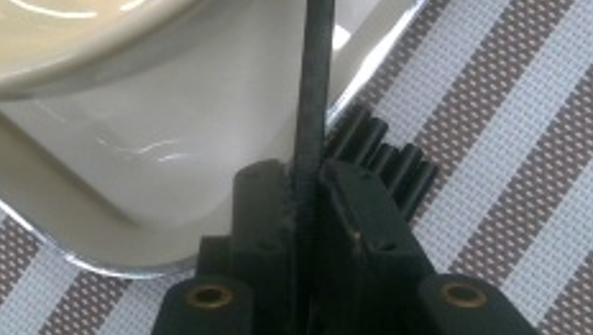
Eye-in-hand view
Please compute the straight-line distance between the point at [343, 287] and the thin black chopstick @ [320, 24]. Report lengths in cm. Close to 4.0cm.
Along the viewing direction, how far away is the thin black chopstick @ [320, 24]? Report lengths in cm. Close to 8.7cm.
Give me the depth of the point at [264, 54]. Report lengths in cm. I'd say 12.9cm.
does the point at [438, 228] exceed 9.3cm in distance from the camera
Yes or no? yes
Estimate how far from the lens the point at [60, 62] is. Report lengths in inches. I'd say 2.4in.
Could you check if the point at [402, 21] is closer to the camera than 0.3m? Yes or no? yes
